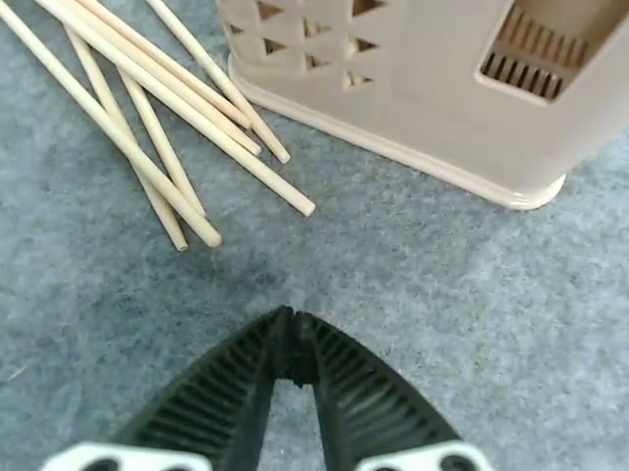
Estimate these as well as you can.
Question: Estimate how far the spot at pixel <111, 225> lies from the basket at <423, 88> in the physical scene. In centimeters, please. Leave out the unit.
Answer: 12

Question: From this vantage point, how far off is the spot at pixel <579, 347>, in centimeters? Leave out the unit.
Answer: 15

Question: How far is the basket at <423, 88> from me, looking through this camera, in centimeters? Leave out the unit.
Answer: 14

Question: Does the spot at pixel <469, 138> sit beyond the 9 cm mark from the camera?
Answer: Yes

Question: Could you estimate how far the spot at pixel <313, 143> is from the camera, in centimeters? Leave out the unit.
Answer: 18

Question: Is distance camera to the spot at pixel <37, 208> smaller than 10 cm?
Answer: No

